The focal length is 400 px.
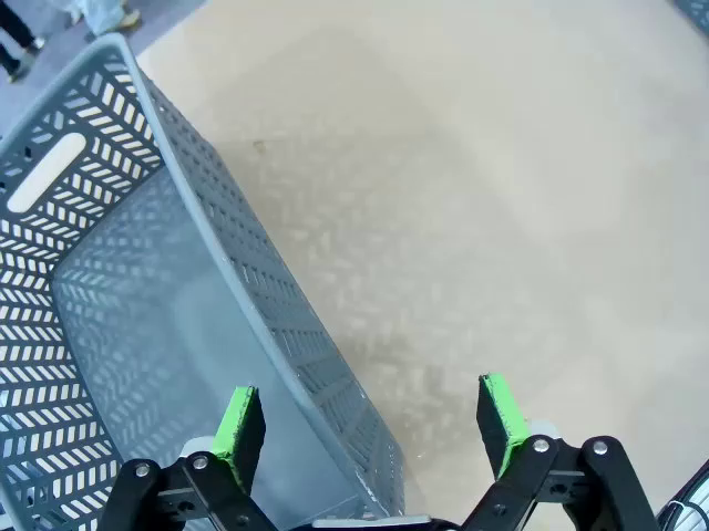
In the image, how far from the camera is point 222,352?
260mm

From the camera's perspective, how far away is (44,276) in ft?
0.934

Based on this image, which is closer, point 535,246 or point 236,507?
point 236,507

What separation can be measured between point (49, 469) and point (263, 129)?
0.958 ft

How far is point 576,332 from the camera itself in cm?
22.9

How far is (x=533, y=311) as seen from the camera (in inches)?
9.26

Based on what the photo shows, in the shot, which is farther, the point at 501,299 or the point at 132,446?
the point at 132,446

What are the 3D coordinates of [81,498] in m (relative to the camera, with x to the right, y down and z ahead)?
(-0.188, 0.161, 0.198)

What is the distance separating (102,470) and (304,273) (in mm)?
220

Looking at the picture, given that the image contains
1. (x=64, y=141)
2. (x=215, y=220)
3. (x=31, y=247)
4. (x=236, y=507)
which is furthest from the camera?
(x=31, y=247)

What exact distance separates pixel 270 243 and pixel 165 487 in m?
0.197

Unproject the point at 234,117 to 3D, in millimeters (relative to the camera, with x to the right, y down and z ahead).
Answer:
(-92, -115, 289)

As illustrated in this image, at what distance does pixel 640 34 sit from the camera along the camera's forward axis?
0.805 ft

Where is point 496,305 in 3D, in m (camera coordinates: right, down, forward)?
(0.090, 0.025, 0.240)

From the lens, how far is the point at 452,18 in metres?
0.273

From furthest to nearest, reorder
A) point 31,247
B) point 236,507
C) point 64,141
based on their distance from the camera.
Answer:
1. point 31,247
2. point 64,141
3. point 236,507

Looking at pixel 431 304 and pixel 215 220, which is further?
pixel 431 304

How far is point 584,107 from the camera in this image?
0.809 ft

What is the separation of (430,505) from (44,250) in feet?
1.173

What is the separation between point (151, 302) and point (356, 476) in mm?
221

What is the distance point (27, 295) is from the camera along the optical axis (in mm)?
260

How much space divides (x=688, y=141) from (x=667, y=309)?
0.140 metres

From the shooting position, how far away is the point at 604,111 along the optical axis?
244mm
